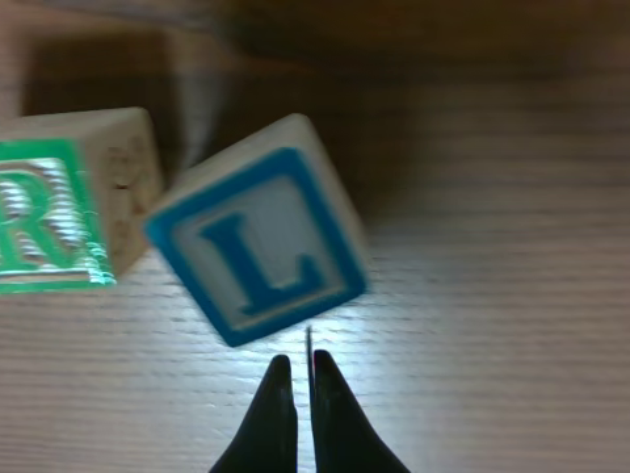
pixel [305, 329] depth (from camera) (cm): 11.5
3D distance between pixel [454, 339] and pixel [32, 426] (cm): 13.3
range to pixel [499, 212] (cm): 10.1
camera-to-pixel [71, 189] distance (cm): 6.7
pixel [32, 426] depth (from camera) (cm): 13.1
